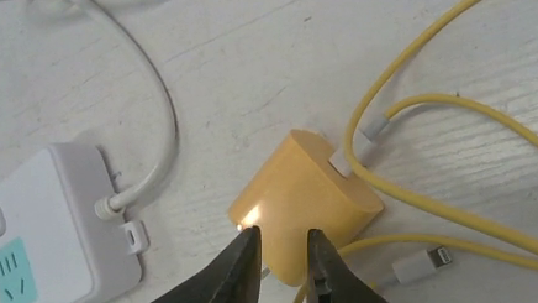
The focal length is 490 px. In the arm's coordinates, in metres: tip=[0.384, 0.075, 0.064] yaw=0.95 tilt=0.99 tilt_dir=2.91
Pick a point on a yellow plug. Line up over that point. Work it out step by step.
Yellow plug: pixel (297, 193)
Going straight down, the gripper lands at: (308, 237)
Offset right in the image ≈ -0.007 m
Offset up in the image ≈ 0.015 m
Image right, in the arm's axes = (cos(yaw), sin(yaw)) = (cos(0.95), sin(0.95)) = (0.582, 0.813)
Image up, in the arm's axes = (-sin(yaw), cos(yaw)) = (-0.813, 0.582)
Move = offset right × image right + offset up × image up = -0.007 × (0.582, 0.813) + 0.015 × (-0.813, 0.582) = (-0.016, 0.003) m
Target = tip + move = (0.384, 0.075) + (-0.016, 0.003) = (0.368, 0.078) m
Length of the move = √((-0.016)² + 0.003²) = 0.016 m
Lined up before the move (within 0.02 m)? 0.016 < 0.02, so yes
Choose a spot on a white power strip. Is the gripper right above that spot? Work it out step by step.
White power strip: pixel (32, 251)
Going straight down, the gripper lands at: (308, 237)
Offset right in the image ≈ -0.155 m
Offset up in the image ≈ -0.016 m
Image right, in the arm's axes = (cos(yaw), sin(yaw)) = (cos(0.95), sin(0.95)) = (0.582, 0.813)
Image up, in the arm's axes = (-sin(yaw), cos(yaw)) = (-0.813, 0.582)
Move = offset right × image right + offset up × image up = -0.155 × (0.582, 0.813) + (-0.016) × (-0.813, 0.582) = (-0.077, -0.135) m
Target = tip + move = (0.384, 0.075) + (-0.077, -0.135) = (0.307, -0.060) m
Length of the move = √((-0.077)² + (-0.135)²) = 0.155 m
Lined up (within 0.02 m)? 0.155 ≥ 0.02, so no
